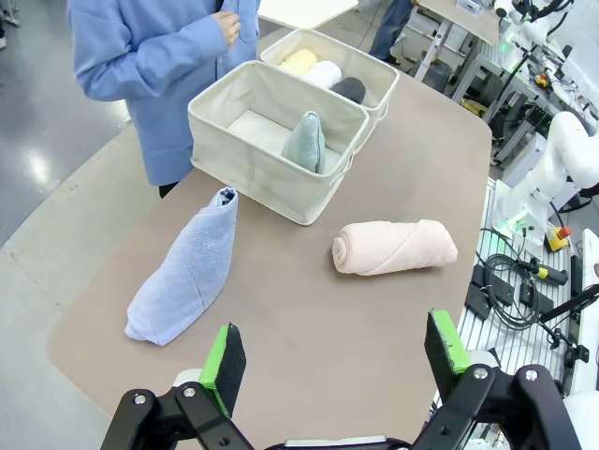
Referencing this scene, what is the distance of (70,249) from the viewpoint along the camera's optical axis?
4.383 feet

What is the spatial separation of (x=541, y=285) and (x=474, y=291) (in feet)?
1.043

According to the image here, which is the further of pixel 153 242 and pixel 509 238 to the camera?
pixel 509 238

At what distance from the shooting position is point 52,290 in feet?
4.000

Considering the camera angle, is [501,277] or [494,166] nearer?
[501,277]

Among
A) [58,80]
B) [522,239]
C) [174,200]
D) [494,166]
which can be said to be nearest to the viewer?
[174,200]

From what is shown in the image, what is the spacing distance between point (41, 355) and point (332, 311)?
4.315 feet

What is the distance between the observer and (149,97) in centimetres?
62.8

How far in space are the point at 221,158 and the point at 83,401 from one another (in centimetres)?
117.7

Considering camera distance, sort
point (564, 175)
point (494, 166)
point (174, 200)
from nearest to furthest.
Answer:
point (174, 200)
point (564, 175)
point (494, 166)

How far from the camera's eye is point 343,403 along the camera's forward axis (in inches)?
18.71

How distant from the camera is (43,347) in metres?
1.086

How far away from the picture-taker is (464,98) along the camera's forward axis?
2409 mm

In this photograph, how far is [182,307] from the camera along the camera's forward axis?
0.450 m

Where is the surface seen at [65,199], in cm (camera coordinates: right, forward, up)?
(-120.7, 146.0, 15.6)

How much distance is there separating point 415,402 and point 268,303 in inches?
11.80

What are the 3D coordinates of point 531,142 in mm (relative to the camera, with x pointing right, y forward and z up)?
(1734, 2058, 644)

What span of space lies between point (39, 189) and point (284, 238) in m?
1.642

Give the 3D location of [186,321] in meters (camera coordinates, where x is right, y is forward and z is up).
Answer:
(-0.165, 0.470, -0.135)

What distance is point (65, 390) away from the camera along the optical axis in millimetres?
1034

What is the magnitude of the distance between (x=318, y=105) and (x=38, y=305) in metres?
1.425

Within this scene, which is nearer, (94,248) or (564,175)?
(564,175)

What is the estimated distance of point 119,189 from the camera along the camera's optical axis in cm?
156.0
